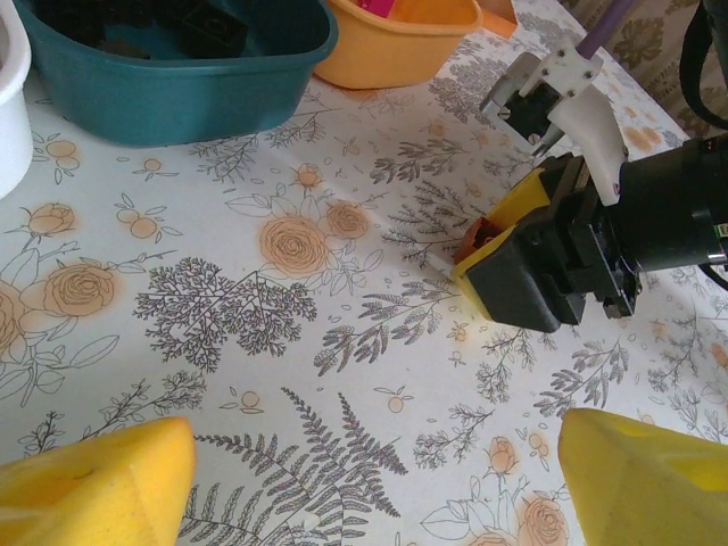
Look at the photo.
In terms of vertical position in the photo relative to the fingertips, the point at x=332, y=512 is further down.
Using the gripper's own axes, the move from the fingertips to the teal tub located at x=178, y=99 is 9.5 centimeters left, 5.5 centimeters up and 16.1 centimeters forward.
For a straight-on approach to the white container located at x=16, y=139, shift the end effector 14.8 centimeters left and 4.3 centimeters up.
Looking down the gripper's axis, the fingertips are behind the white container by 11.8 centimeters.
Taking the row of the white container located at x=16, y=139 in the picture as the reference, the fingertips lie below it.
